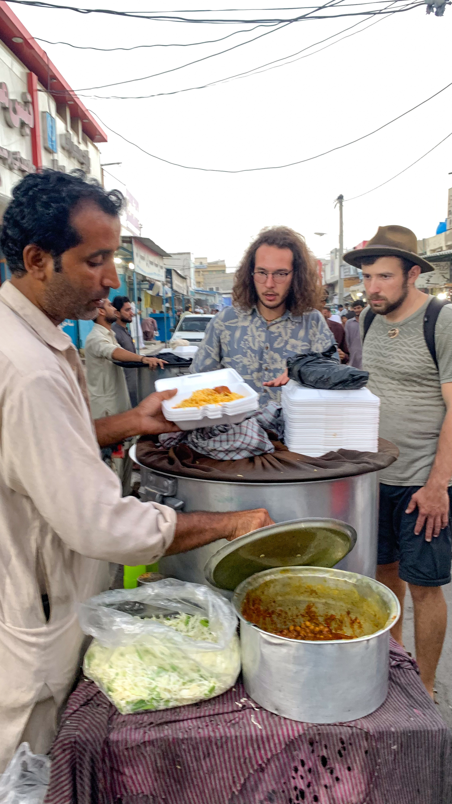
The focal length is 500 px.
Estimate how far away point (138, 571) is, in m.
1.898
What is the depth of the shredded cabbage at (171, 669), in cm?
123.7
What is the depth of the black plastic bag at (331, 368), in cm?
183.4
